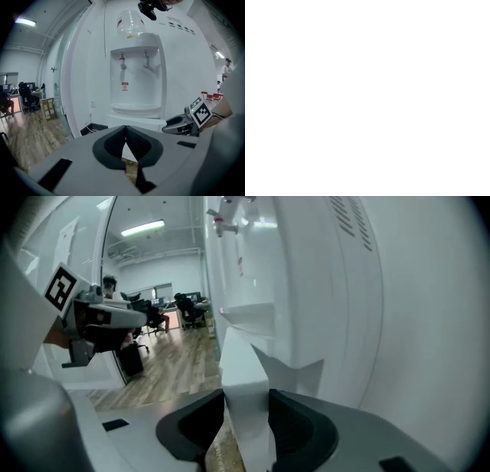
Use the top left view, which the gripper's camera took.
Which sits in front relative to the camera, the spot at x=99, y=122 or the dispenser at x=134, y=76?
The dispenser at x=134, y=76
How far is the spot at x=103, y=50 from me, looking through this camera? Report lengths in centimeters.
54.1 centimeters
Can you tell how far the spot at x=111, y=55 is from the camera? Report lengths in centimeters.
26.5 centimeters
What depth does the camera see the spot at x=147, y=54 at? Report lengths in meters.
0.238 meters
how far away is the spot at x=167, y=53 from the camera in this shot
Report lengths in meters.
0.417 meters
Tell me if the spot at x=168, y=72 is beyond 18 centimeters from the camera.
Yes
